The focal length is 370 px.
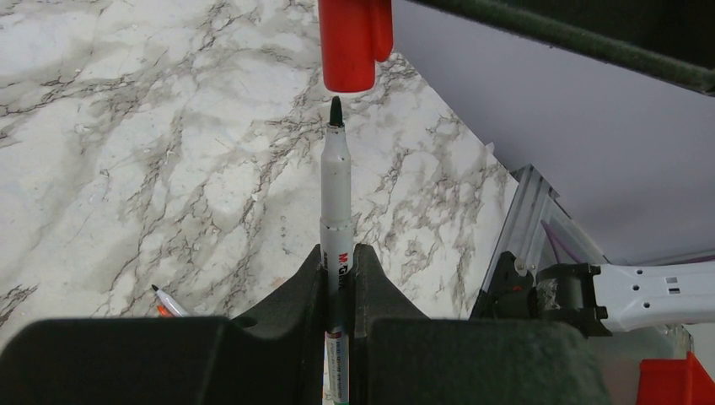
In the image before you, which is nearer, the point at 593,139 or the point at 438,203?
the point at 438,203

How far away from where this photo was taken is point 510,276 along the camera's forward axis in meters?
0.554

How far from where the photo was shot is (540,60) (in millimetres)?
557

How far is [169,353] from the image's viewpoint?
3.2 cm

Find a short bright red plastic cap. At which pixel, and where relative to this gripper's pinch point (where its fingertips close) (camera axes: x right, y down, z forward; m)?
(352, 46), offset (0.006, -0.049, -0.080)

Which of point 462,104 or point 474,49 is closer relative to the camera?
point 474,49

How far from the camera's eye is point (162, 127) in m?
0.358

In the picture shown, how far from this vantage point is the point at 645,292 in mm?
363

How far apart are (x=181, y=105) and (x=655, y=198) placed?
73.3 centimetres

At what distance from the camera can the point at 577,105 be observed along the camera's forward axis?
0.575 m

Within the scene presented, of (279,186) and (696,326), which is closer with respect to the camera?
(279,186)

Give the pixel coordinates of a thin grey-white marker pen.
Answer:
(335,190)

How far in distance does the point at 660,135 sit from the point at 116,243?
715mm

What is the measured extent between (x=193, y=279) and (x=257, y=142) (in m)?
0.164

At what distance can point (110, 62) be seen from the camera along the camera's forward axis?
352 mm

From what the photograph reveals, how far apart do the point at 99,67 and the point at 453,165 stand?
1.526 feet

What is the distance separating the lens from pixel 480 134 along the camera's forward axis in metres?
0.694

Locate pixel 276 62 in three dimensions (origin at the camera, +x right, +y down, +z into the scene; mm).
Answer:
(-107, -182, 460)

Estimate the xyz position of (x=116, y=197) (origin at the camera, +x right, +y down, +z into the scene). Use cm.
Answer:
(-21.3, -0.9, 31.7)
